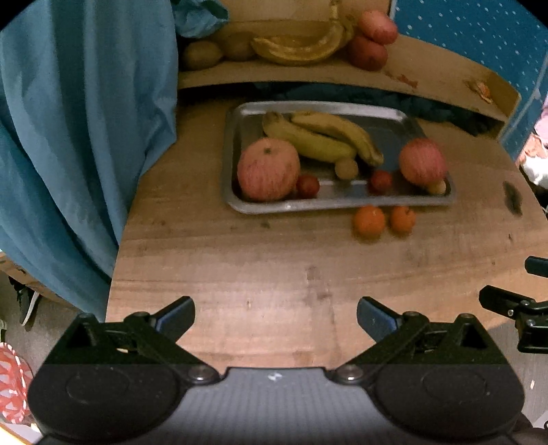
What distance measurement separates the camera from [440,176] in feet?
0.808

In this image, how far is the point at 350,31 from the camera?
0.290 meters

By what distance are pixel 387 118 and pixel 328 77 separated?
11.9 cm

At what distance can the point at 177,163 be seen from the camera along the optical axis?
0.301m

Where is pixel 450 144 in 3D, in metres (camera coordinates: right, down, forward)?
(0.307, -0.160, 0.347)

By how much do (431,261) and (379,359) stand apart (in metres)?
0.223

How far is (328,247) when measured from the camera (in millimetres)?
246

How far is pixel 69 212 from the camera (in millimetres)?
191

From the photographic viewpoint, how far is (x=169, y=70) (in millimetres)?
264

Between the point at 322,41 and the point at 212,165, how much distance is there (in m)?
0.249

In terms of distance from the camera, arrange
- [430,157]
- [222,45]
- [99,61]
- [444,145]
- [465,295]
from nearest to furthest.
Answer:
[99,61] < [465,295] < [430,157] < [222,45] < [444,145]

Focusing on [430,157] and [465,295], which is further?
[430,157]

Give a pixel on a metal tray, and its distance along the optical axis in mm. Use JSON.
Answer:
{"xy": [236, 130], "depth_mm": 316}

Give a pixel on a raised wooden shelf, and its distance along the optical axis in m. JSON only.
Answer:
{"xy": [428, 74], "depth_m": 0.358}

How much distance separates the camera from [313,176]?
0.267 meters

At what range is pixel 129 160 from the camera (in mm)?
257

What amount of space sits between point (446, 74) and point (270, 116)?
16.29 inches

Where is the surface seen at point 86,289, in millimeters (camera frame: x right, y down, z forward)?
(-246, 70, 259)

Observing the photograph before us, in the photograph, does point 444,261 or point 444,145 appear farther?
point 444,145
